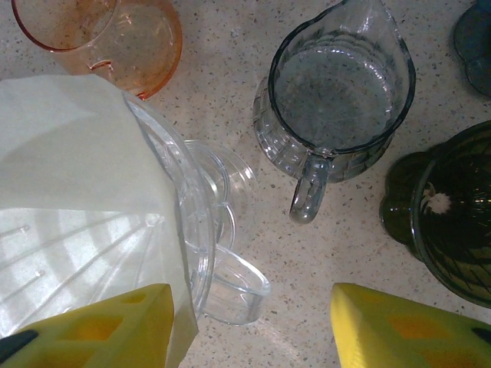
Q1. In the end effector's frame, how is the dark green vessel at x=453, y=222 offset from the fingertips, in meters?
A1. right by 0.160 meters, down by 0.056 meters, forward by 0.129 meters

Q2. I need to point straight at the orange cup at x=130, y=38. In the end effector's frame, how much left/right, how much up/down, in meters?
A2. left by 0.109 meters, up by 0.074 meters

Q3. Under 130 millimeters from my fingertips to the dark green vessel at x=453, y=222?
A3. no

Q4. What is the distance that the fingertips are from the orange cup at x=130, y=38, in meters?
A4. 0.271 meters

